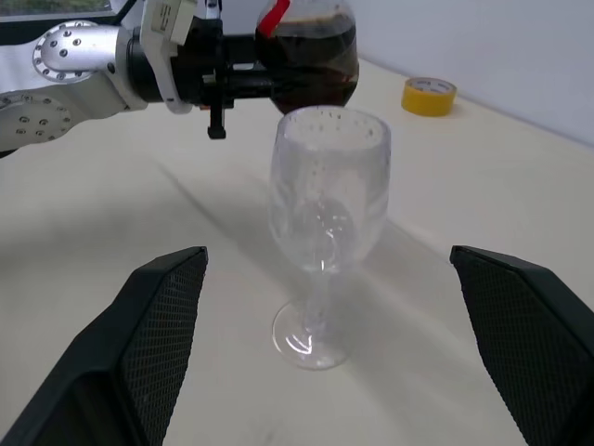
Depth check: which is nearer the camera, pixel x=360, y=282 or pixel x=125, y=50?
pixel x=125, y=50

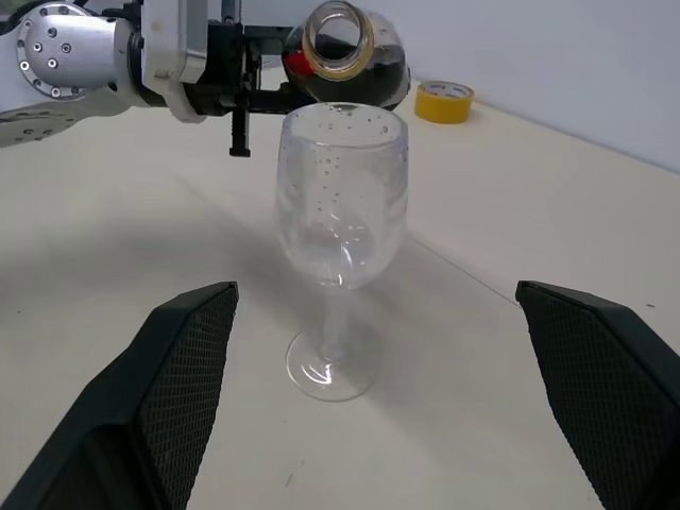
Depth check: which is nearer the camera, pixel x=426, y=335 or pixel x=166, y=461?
pixel x=166, y=461

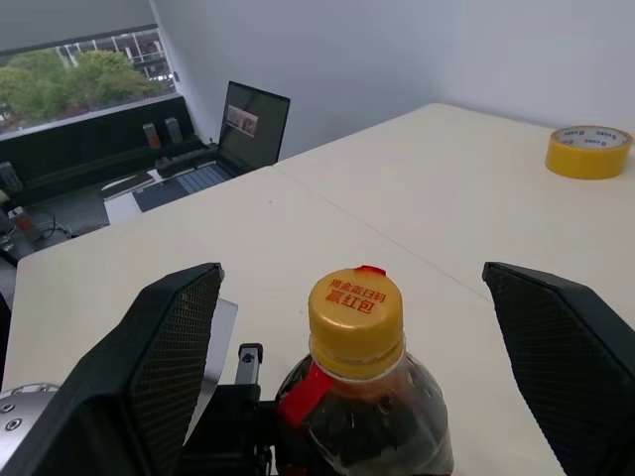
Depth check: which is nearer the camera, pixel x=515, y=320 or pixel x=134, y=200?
pixel x=515, y=320

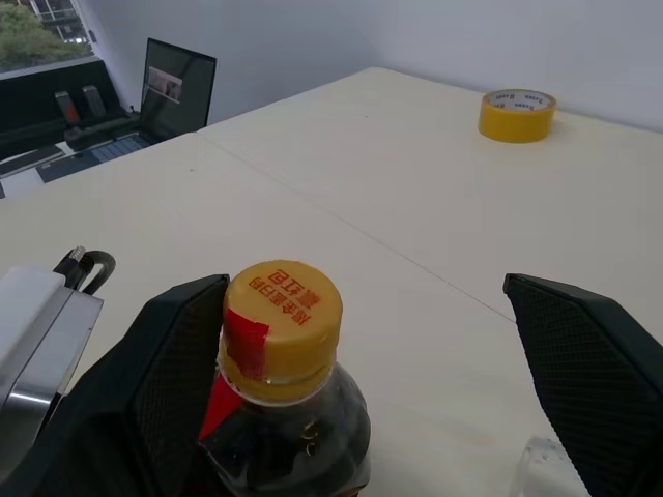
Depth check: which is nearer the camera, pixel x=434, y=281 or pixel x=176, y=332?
pixel x=176, y=332

